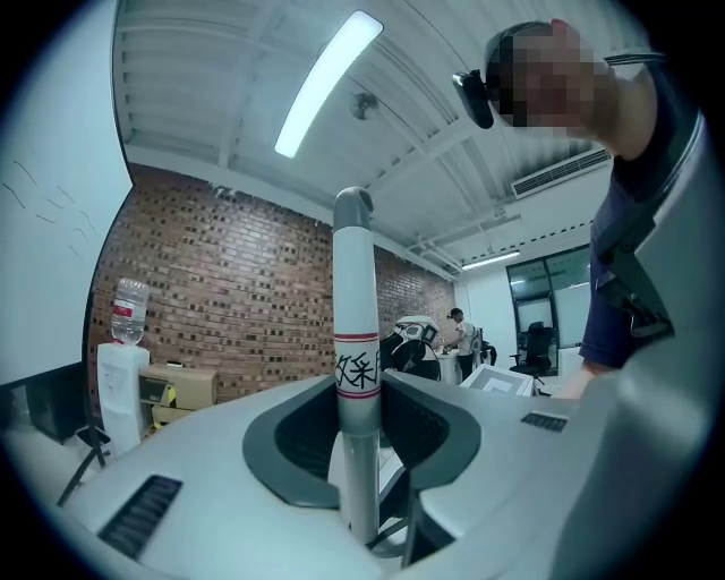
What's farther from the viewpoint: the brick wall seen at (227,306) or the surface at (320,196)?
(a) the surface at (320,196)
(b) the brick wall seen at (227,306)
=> a
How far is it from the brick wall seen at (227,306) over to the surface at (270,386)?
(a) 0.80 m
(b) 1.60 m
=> a
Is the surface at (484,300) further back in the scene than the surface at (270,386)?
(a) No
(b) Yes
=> b
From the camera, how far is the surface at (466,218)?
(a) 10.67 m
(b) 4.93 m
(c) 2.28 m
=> c
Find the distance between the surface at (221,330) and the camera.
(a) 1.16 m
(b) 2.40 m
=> a
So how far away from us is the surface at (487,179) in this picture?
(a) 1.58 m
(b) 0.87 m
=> a
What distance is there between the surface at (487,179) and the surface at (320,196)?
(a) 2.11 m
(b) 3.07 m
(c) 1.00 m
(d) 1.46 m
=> a
